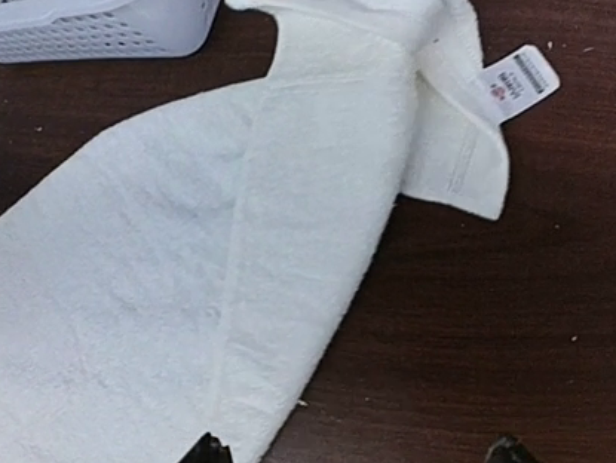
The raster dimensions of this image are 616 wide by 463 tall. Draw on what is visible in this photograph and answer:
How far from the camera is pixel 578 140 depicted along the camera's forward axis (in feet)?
0.757

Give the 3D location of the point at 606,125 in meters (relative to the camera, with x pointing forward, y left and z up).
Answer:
(0.229, -0.157, 0.054)

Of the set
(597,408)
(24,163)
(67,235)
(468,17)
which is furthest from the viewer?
(24,163)

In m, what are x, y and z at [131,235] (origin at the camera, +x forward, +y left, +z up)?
(0.272, 0.099, -0.003)

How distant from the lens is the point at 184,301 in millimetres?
256

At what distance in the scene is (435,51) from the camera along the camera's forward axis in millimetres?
234

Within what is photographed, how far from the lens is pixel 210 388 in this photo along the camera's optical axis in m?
0.241

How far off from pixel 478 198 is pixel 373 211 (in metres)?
0.052

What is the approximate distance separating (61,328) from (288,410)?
14.2 centimetres

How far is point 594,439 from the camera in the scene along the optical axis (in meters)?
0.194

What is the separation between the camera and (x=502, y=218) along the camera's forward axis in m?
0.231

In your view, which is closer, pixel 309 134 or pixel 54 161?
pixel 309 134

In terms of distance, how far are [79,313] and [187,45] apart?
0.167 m

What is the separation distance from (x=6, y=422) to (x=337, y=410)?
208 millimetres

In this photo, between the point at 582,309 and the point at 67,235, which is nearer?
the point at 582,309

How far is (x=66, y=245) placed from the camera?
281mm

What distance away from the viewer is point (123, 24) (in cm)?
23.7

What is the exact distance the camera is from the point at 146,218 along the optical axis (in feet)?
0.896

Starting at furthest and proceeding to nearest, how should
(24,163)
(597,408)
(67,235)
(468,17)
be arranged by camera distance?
(24,163) → (67,235) → (468,17) → (597,408)

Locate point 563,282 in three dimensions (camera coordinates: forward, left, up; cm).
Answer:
(21.6, -12.0, -2.6)

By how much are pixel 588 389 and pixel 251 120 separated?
0.222 m

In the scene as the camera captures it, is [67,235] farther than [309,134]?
Yes

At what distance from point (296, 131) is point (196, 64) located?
8.6 centimetres
